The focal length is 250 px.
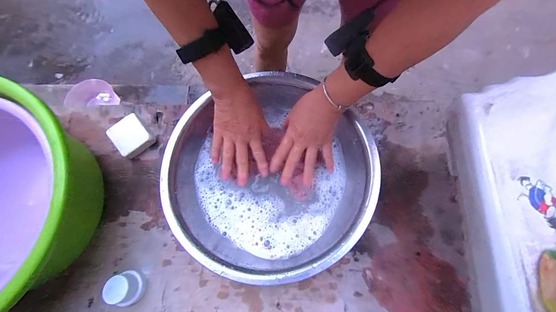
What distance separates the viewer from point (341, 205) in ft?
1.526

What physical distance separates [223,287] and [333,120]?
365 mm

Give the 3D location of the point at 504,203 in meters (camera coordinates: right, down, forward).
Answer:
(0.235, 0.049, 0.251)

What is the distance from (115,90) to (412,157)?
2.537 feet

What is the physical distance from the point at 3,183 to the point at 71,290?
1.021 feet

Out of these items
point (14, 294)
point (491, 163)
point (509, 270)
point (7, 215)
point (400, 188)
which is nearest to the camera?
point (509, 270)

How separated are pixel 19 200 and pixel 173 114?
425 mm

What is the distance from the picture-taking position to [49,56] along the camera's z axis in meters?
1.338

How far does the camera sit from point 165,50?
1258 millimetres

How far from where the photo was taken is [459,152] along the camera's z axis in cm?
29.3

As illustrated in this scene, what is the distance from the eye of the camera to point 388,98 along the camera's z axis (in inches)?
21.80

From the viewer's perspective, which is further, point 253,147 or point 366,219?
point 253,147

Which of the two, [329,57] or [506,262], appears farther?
[329,57]

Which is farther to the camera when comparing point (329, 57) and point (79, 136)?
point (329, 57)

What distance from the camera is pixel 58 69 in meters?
1.263

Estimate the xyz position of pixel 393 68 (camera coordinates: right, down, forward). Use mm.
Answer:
(146, -111, 306)

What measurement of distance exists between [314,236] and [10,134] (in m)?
0.694

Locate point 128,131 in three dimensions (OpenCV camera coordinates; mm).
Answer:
(-319, -53, 530)

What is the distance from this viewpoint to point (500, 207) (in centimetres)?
24.9

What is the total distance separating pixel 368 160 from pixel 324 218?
0.454ft

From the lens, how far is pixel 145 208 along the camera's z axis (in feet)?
1.722

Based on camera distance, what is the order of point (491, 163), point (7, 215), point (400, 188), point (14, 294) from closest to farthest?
point (491, 163) → point (14, 294) → point (400, 188) → point (7, 215)

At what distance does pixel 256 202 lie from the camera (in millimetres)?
473
